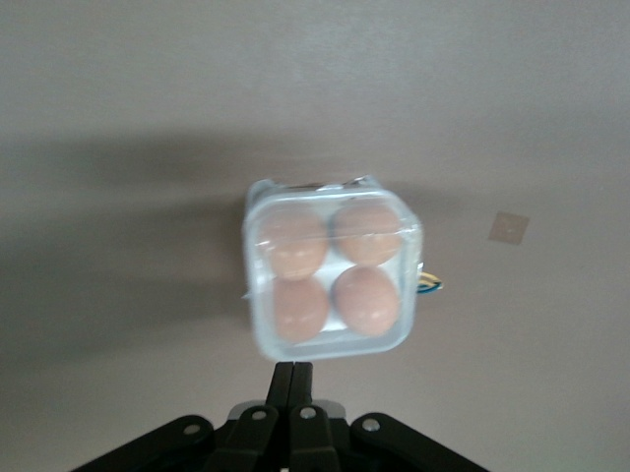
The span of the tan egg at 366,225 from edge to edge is 3.7 cm.
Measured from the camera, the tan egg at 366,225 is 21.8 cm away.
